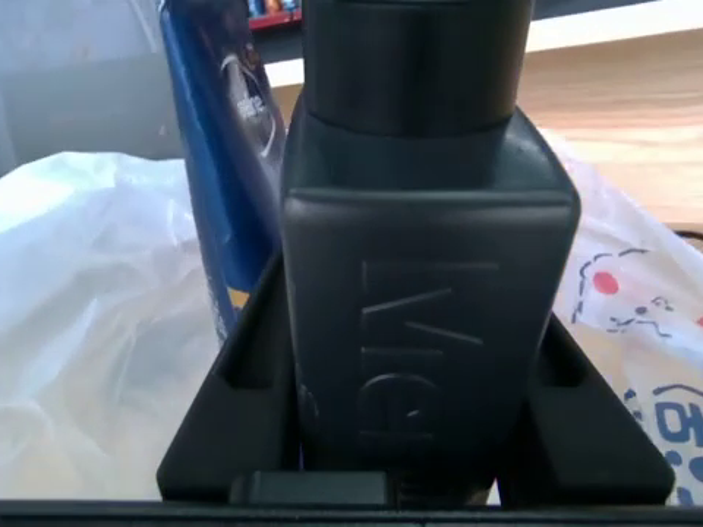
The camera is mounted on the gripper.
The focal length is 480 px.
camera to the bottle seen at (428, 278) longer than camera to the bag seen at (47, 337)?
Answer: No
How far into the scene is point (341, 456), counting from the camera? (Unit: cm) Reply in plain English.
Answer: The camera sees point (341, 456) at a depth of 8.2 centimetres.
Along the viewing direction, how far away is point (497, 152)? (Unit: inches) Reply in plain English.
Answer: Along the camera's viewing axis, point (497, 152) is 2.5 inches out.
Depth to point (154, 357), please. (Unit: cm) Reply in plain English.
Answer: The estimated depth of point (154, 357) from the camera is 22.6 centimetres.
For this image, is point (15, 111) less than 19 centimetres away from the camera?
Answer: No
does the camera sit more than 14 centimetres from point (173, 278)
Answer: Yes
